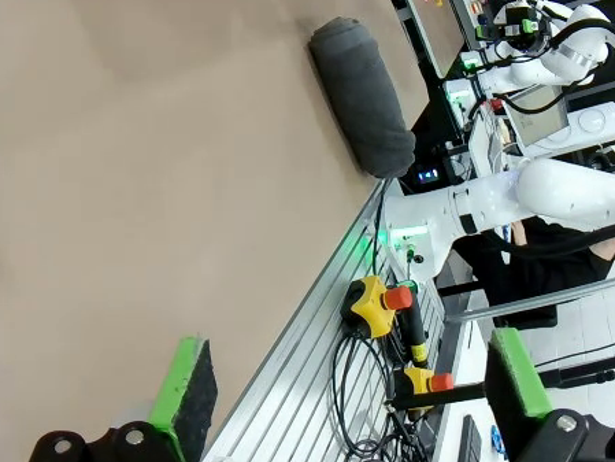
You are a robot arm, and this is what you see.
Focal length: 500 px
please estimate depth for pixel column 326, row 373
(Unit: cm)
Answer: 72.0 cm
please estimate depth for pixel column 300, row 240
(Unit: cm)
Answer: 47.1 cm
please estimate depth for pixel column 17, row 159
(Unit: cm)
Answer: 23.8 cm
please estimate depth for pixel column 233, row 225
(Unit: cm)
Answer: 39.2 cm
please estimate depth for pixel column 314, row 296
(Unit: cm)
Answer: 75.5 cm
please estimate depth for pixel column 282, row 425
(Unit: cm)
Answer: 60.4 cm
